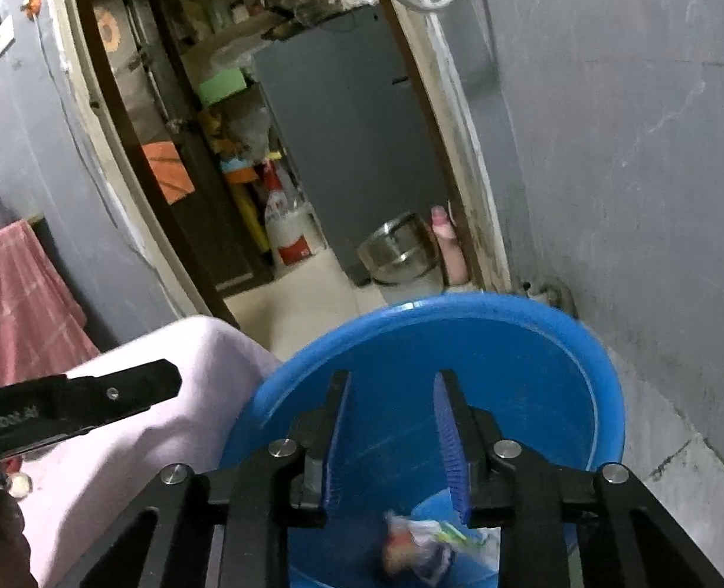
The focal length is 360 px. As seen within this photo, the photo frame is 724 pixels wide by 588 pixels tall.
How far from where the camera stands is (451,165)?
77.1cm

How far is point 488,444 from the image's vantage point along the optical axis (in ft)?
0.263

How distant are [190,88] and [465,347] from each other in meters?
1.665

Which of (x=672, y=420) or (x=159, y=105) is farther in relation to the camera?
(x=159, y=105)

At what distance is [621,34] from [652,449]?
638 mm

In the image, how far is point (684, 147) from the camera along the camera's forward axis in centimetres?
27.8

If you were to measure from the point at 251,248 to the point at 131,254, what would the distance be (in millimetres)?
884

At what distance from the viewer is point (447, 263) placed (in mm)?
1012

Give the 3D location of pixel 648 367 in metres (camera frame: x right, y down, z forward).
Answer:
(0.532, 0.144, 0.514)

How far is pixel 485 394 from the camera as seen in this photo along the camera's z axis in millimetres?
322

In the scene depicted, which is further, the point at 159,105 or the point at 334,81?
the point at 159,105

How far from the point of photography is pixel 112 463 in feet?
0.536

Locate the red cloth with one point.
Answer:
[9, 305]

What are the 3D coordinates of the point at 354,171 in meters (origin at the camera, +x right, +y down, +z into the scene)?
(-0.027, -0.372, 1.061)

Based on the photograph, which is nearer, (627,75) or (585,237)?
(627,75)

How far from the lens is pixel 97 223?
0.642 m

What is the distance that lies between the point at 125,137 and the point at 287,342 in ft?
2.596

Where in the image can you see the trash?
(428, 541)

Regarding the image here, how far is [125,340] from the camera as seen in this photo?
77.0 cm
